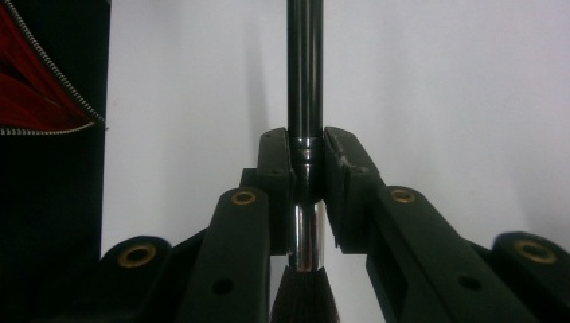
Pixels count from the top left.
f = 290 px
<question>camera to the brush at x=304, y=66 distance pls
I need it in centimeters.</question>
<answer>8.4</answer>
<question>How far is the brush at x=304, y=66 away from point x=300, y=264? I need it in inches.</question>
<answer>2.3</answer>
